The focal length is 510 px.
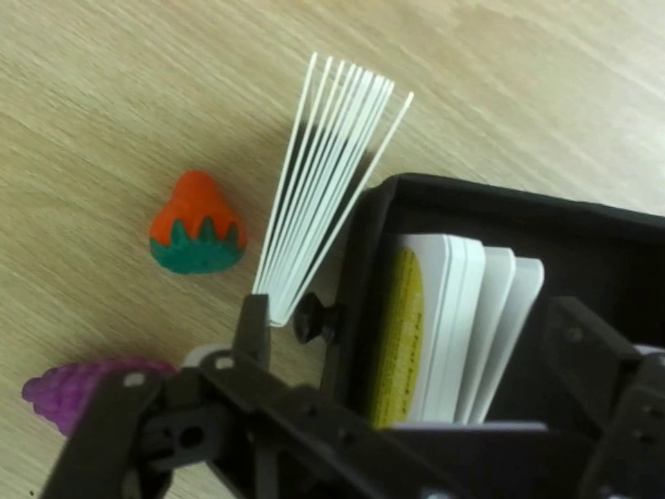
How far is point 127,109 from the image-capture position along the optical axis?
25.7 centimetres

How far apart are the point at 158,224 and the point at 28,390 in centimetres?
10.3

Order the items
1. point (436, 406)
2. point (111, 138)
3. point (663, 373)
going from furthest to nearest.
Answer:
1. point (111, 138)
2. point (436, 406)
3. point (663, 373)

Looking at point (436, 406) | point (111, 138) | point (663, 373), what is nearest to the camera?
point (663, 373)

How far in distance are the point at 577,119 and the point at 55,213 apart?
27.5 centimetres

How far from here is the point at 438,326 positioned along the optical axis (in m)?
0.158

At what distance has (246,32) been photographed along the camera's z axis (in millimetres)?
259

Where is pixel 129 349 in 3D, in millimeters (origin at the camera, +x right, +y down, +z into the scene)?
(-106, 52, 261)

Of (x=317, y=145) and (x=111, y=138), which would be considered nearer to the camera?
(x=317, y=145)

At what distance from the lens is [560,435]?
97 mm

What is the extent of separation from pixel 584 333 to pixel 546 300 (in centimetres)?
13.4

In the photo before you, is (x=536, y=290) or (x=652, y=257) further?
(x=652, y=257)

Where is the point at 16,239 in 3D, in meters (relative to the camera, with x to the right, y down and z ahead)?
(-0.162, -0.005, 0.255)

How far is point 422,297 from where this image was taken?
172 millimetres

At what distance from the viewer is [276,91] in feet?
0.857

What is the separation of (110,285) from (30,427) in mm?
85

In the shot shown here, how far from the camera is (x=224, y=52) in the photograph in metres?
0.259

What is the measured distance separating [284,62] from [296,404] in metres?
0.210

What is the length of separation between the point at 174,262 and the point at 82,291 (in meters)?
0.068

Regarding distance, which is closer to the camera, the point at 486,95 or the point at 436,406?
the point at 436,406

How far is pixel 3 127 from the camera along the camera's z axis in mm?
253

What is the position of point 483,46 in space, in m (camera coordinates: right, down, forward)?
(0.078, -0.105, 0.267)

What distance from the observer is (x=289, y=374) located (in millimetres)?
267
